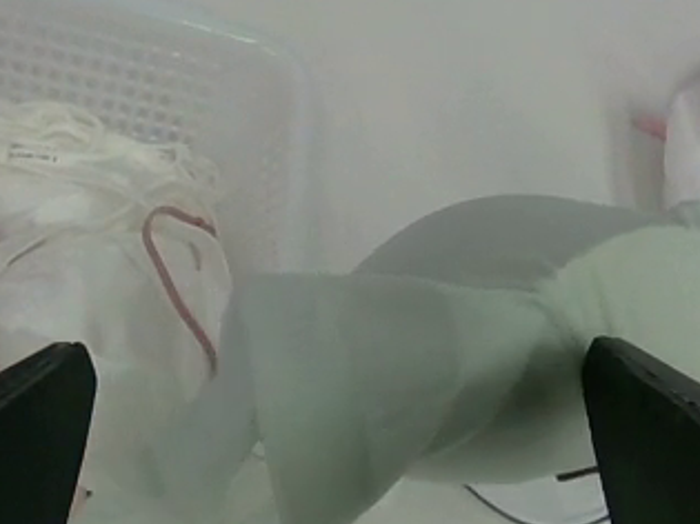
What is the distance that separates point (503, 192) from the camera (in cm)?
62.4

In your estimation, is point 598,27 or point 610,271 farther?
point 598,27

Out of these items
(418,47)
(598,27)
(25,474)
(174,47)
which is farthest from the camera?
(598,27)

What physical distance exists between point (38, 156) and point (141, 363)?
162mm

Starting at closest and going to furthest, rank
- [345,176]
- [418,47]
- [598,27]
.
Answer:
[345,176]
[418,47]
[598,27]

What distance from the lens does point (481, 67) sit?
66.0 cm

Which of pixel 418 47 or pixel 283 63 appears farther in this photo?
pixel 418 47

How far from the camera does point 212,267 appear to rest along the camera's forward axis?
17.46 inches

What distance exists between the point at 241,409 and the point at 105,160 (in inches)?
15.21

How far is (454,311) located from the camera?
0.467 feet

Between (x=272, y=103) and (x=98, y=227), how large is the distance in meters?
0.117

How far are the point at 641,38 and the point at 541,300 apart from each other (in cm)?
65.1

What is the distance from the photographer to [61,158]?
483 millimetres

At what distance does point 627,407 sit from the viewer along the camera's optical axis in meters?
0.129

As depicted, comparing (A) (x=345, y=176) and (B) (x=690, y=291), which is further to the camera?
(A) (x=345, y=176)

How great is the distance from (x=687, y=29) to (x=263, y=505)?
0.728 metres

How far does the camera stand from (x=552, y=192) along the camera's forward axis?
639 millimetres

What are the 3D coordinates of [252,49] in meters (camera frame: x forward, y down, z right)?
(0.475, -0.117, -0.054)

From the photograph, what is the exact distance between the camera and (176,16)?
0.464m

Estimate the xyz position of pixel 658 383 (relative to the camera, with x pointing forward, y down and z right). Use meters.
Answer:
(0.120, 0.017, 0.042)

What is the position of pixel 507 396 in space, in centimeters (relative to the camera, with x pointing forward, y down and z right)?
(14.7, 2.3, 2.7)

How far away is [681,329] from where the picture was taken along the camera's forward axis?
0.159 meters

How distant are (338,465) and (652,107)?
2.102 feet
